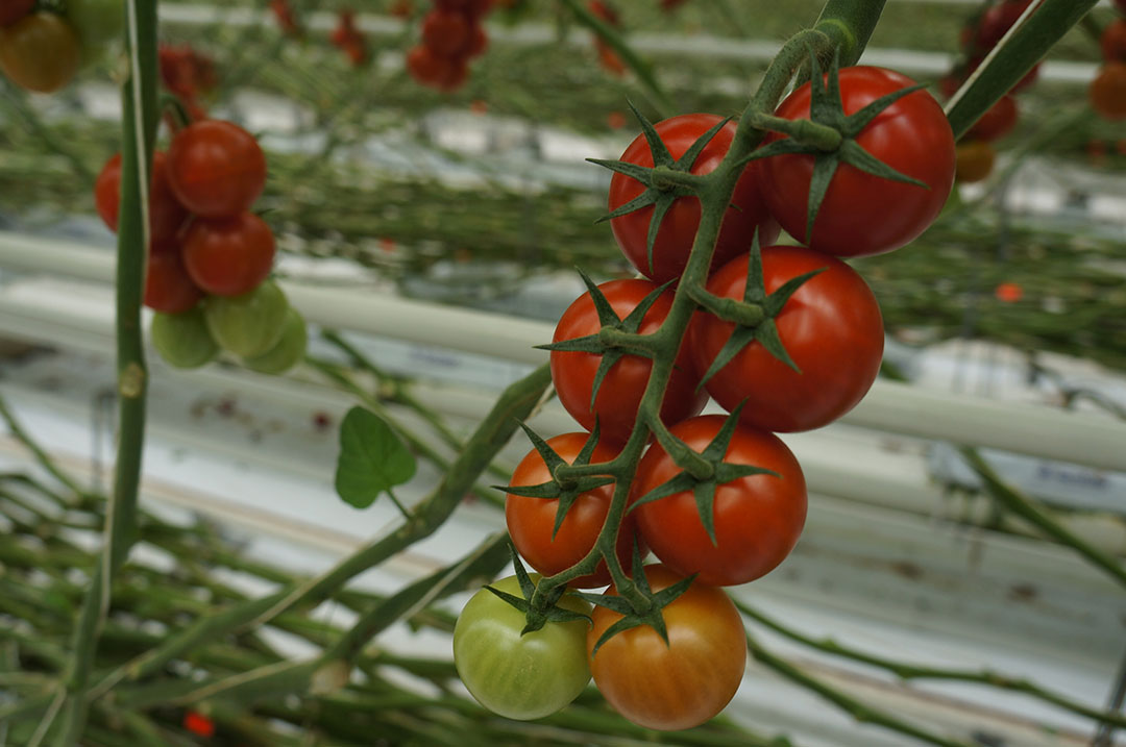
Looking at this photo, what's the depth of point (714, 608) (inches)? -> About 14.8 in.
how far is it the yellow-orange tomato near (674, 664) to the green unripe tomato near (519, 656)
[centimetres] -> Around 5.1 cm.
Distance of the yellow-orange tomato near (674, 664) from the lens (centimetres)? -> 36.5 cm or so.
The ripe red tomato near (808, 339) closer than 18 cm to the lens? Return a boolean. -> False
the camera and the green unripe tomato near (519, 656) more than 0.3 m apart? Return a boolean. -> True
